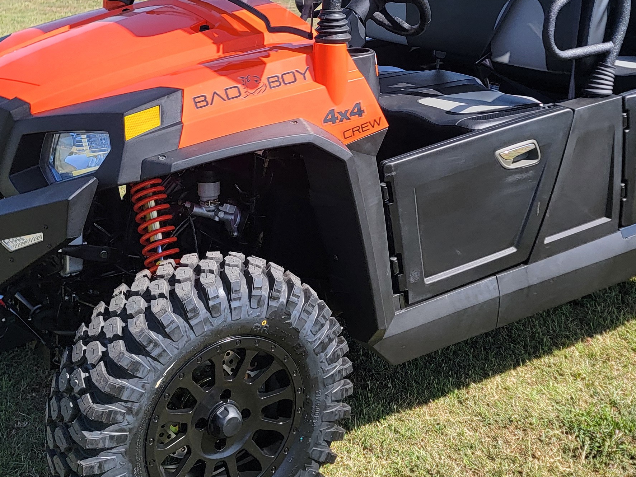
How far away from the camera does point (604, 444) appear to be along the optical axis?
3149 mm

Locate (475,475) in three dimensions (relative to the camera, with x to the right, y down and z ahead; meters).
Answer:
(0.50, 0.74, 3.05)

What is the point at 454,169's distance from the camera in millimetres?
2841

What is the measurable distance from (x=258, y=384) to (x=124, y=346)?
0.42 meters

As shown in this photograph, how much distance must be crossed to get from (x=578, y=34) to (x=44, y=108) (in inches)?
72.5

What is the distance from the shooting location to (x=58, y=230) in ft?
7.96

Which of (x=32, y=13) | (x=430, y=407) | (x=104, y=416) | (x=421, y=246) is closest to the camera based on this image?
(x=104, y=416)

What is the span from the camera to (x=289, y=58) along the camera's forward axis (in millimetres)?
2660

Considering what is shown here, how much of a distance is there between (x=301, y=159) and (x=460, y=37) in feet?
4.15

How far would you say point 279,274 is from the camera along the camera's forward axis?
2659mm

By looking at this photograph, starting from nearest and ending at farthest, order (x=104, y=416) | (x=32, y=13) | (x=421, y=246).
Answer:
(x=104, y=416)
(x=421, y=246)
(x=32, y=13)

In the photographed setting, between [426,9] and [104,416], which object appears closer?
[104,416]

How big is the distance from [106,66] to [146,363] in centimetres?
85

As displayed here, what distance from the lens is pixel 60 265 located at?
2.74m

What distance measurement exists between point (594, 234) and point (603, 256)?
0.31 feet

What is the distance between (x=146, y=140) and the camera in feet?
7.98

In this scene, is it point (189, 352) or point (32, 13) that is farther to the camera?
point (32, 13)

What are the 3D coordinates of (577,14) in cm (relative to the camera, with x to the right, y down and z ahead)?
(94, -81, 326)

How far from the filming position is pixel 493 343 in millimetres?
3839

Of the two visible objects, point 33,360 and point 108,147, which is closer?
point 108,147

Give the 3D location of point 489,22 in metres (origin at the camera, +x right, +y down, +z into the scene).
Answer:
(0.69, -0.87, 3.67)

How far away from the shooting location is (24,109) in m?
2.57

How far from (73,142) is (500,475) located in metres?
1.67
